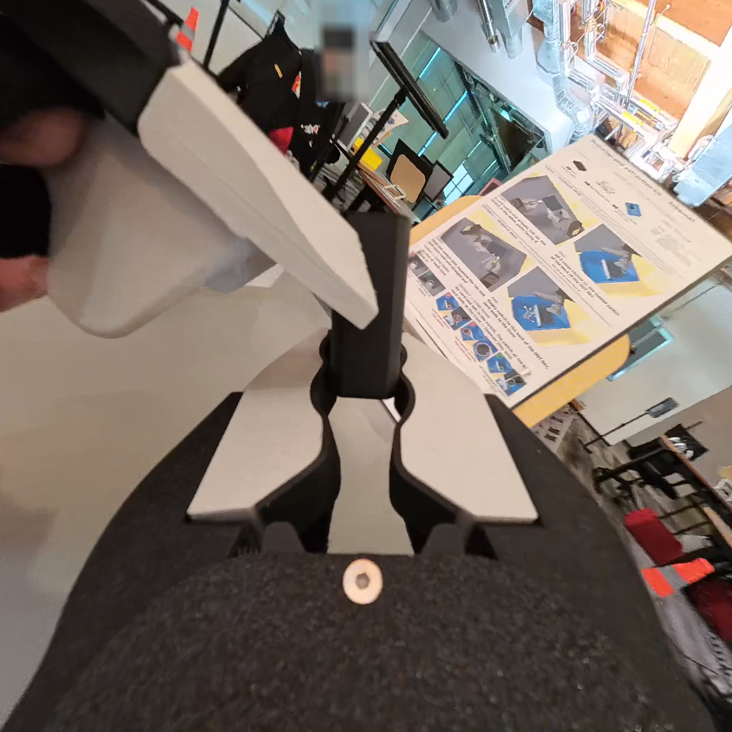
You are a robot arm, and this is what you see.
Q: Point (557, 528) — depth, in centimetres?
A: 6.1 centimetres from the camera.
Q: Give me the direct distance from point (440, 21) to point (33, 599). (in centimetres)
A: 739.4 centimetres or so.
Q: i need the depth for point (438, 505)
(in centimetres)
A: The depth is 6.6 centimetres.
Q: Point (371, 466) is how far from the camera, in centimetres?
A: Point (371, 466) sits about 40.5 centimetres away.
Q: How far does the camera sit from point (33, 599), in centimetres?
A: Point (33, 599) sits about 17.0 centimetres away.
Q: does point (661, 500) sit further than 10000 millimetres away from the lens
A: no
